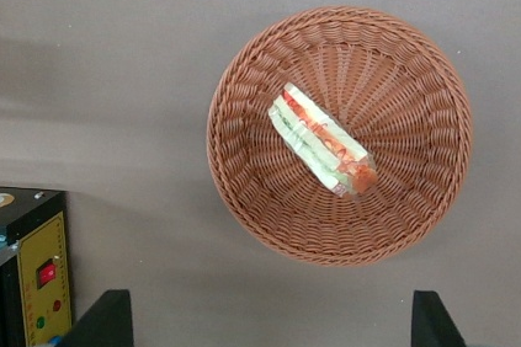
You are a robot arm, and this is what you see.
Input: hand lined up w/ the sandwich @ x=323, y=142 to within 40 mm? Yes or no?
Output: yes
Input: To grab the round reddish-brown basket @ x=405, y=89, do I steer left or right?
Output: right
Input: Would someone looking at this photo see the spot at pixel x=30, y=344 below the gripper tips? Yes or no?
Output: yes
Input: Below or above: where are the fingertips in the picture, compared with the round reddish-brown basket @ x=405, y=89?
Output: below
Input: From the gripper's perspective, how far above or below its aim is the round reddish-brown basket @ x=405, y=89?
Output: 51 mm up
